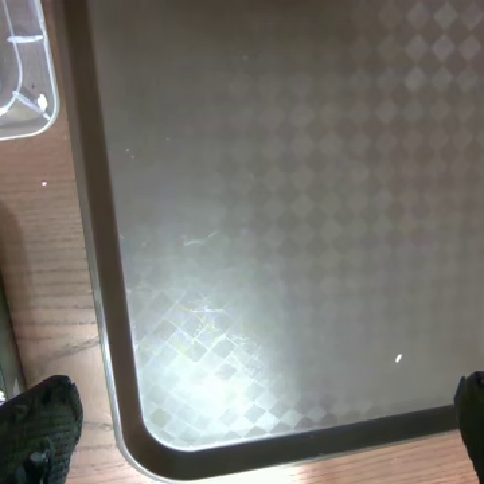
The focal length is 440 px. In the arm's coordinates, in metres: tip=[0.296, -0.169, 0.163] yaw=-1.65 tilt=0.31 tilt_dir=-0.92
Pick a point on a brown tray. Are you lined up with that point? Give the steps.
Brown tray: at (317, 139)
Going straight down, the gripper lands at: (196, 230)
Gap right in the picture ≈ 0.072 m
Gap up in the picture ≈ 0.052 m
Picture right, in the arm's axes = (cos(yaw), sin(yaw)) = (cos(-1.65), sin(-1.65)) = (-0.079, -0.997)
Picture up, in the arm's axes = (-sin(yaw), cos(yaw)) = (0.997, -0.079)
Move = gap right × picture right + gap up × picture up = 0.072 × (-0.079, -0.997) + 0.052 × (0.997, -0.079) = (0.046, -0.076) m
Target = tip + move = (0.296, -0.169) + (0.046, -0.076) = (0.342, -0.245) m
Distance to move = √(0.046² + (-0.076)²) = 0.089 m
Lined up (within 0.02 m)? 0.089 ≥ 0.02, so no
